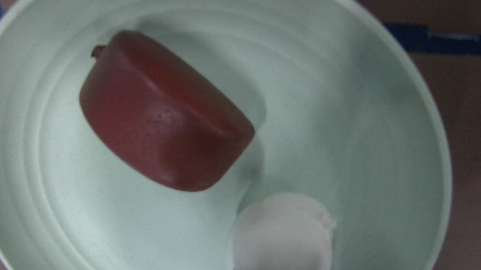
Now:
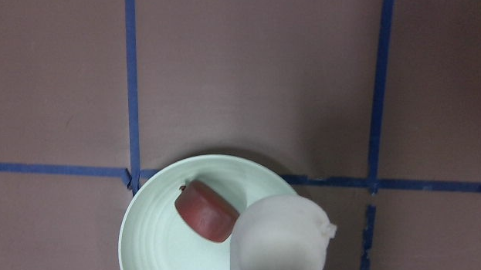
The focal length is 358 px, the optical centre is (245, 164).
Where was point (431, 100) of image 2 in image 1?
out of view
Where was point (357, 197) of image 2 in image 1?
out of view
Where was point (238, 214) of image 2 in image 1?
[248, 124]
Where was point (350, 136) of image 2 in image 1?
out of view
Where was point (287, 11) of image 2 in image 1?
out of view
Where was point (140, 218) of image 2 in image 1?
[18, 129]
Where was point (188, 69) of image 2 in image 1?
out of view
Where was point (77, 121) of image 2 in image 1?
out of view
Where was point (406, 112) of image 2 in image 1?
out of view
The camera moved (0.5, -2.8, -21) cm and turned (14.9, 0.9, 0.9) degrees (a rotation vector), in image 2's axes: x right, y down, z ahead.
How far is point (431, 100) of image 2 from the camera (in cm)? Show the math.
Match in image 1: out of view, so can't triangulate
Estimated depth: about 33.2 cm
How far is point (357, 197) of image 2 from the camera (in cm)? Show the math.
Match in image 1: out of view, so can't triangulate
Estimated depth: about 35.4 cm
